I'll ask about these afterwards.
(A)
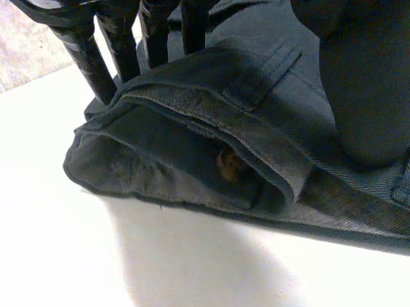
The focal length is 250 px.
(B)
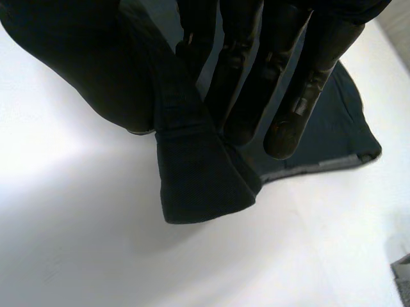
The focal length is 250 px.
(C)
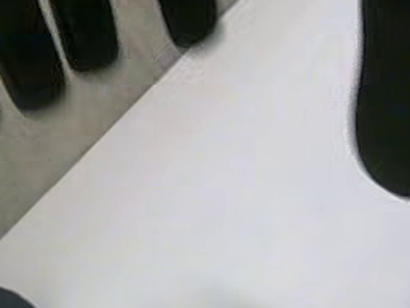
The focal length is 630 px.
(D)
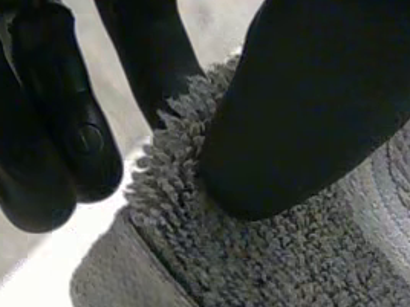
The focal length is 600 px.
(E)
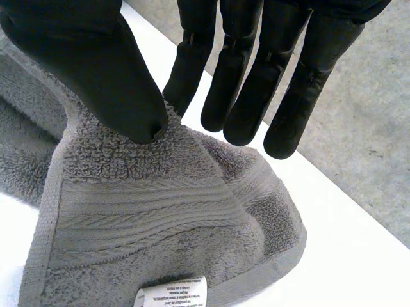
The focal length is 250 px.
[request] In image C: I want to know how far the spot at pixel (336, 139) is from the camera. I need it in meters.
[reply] approx. 0.382m
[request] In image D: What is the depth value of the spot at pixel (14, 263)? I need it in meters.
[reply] approx. 0.694m
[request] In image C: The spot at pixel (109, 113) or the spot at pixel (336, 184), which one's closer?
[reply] the spot at pixel (336, 184)
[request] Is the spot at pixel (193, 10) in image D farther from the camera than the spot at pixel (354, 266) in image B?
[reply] yes
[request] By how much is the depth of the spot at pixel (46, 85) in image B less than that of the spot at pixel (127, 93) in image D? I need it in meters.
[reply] 0.557m
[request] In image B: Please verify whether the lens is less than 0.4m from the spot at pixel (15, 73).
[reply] yes
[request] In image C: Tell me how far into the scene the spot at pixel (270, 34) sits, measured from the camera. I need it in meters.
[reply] approx. 0.585m
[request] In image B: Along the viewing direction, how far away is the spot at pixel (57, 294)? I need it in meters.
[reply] approx. 0.167m
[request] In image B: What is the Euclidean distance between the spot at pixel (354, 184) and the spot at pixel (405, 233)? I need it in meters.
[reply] approx. 0.108m
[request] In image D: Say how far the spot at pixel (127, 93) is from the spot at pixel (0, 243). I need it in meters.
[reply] approx. 0.247m
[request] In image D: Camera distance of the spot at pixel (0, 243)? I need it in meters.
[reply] approx. 0.684m
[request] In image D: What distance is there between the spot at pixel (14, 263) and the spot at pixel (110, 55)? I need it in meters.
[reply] approx. 0.282m
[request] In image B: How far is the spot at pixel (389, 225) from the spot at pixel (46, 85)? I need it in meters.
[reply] approx. 0.447m
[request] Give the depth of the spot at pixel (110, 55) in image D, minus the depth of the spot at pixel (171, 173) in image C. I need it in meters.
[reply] 0.268m
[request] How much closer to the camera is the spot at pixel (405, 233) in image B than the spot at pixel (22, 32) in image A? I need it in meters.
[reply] 0.151m
